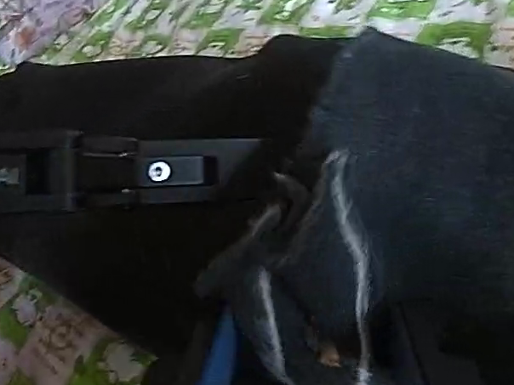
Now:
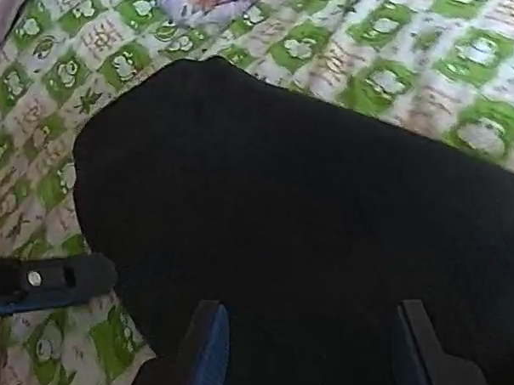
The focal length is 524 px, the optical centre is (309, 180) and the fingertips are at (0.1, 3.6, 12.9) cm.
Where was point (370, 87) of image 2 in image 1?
[139, 55]
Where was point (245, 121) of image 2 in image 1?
[45, 95]
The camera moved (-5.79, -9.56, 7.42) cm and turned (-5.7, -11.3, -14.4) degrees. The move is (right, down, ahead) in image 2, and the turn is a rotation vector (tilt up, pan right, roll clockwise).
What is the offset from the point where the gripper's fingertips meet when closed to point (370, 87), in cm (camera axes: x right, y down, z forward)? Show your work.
Match in image 1: (139, 55)
Lens distortion: too large to triangulate
Depth ~ 29.6 cm
Right of the camera = (x - centre x) * depth / focal length = (370 - 309) * 29.6 / 524 = 3.4 cm
Down from the camera = (y - centre y) * depth / focal length = (87 - 180) * 29.6 / 524 = -5.3 cm
From the fingertips = (right, down, depth) - fingertips = (3.4, -5.3, 29.6) - (0.1, 3.6, 12.9) = (3.3, -8.9, 16.7) cm
Is that point where the fingertips would close? no
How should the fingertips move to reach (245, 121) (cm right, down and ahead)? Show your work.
Match in image 1: (45, 95)
Lens distortion: too large to triangulate
Depth ~ 26.4 cm
Right of the camera = (x - centre x) * depth / focal length = (245 - 309) * 26.4 / 524 = -3.2 cm
Down from the camera = (y - centre y) * depth / focal length = (121 - 180) * 26.4 / 524 = -3.0 cm
From the fingertips = (right, down, depth) - fingertips = (-3.2, -3.0, 26.4) - (0.1, 3.6, 12.9) = (-3.3, -6.6, 13.5) cm
Is that point where the fingertips would close? no
